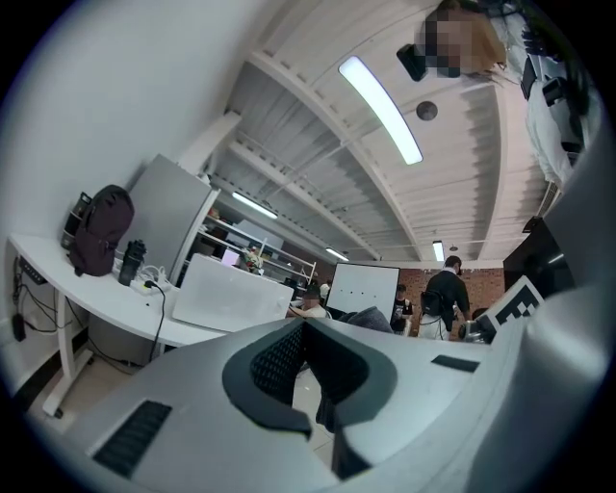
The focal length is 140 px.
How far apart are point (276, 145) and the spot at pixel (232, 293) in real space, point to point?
2.36 meters

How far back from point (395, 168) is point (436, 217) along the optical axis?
0.54 meters

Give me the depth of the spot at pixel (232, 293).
0.51 meters

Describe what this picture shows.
A fisheye view past a grey and black gripper shows a room with a white table holding a backpack and a bottle, a whiteboard, and several people in the background under a white ceiling with strip lights.

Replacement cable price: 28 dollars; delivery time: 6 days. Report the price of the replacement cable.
28 dollars

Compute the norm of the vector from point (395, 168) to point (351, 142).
0.83 meters

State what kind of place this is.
an indoor workspace or lab

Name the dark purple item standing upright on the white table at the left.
a backpack

